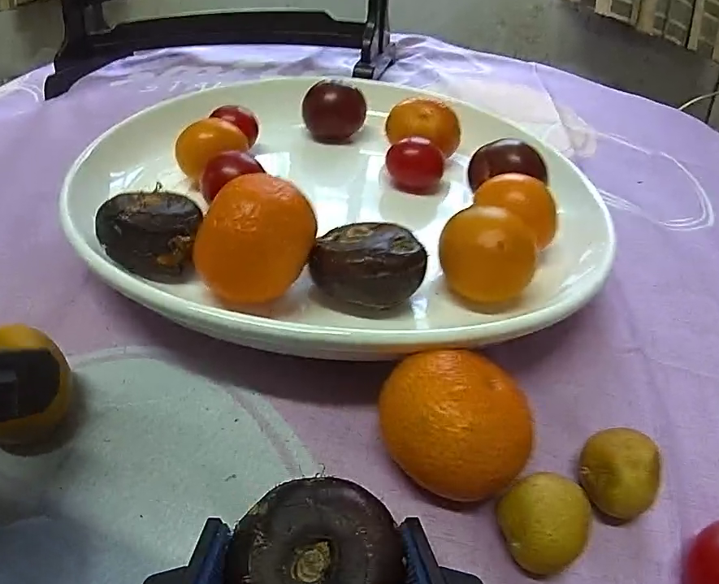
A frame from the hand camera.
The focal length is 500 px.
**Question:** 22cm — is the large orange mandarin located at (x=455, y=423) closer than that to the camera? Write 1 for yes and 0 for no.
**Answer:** 1

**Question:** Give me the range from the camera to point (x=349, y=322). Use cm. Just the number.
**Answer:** 17.5

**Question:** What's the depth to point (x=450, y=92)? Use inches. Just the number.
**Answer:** 16.2

